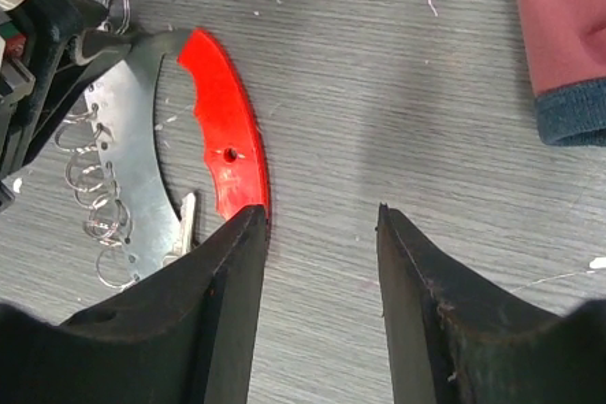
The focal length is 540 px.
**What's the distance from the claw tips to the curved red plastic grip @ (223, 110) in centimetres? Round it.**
12

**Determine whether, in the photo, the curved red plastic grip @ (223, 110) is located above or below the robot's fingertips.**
above

